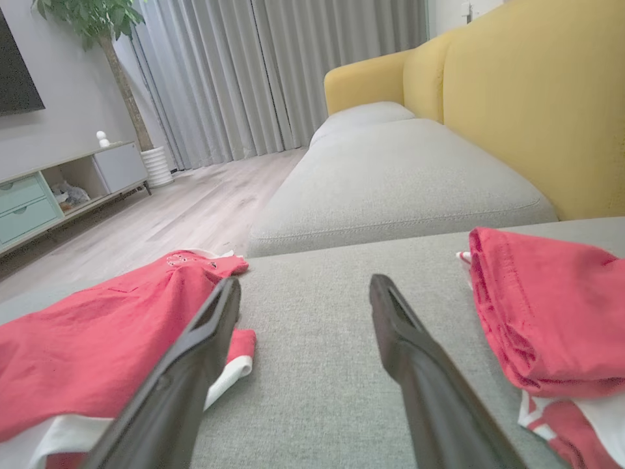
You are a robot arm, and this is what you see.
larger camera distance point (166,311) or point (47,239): point (47,239)
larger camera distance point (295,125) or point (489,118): point (295,125)
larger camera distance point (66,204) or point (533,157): point (66,204)
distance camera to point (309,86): 3.36 m
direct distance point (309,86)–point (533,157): 3.07 m
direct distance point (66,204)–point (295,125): 2.24 m
